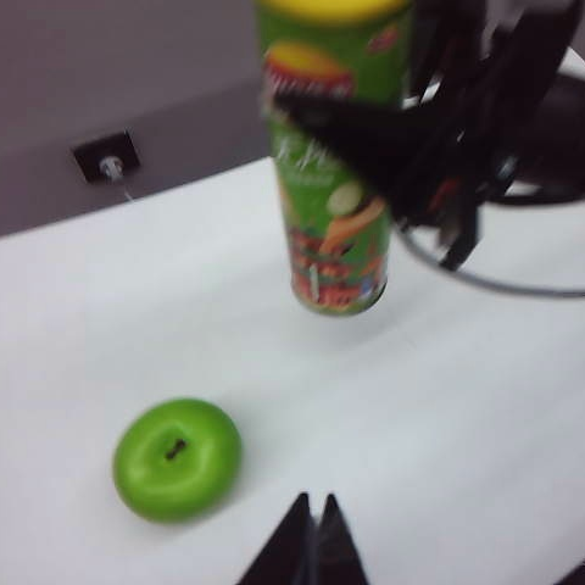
How far forward, along the gripper's axis, is the can at (333,183) from the tips of the jaws in centimetres? Reply in plain English. 20.4cm from the fingertips.
How far is the apple at (176,458) from the end of the gripper fingers in centimetres? Reply in plain English. 28.1cm, roughly.
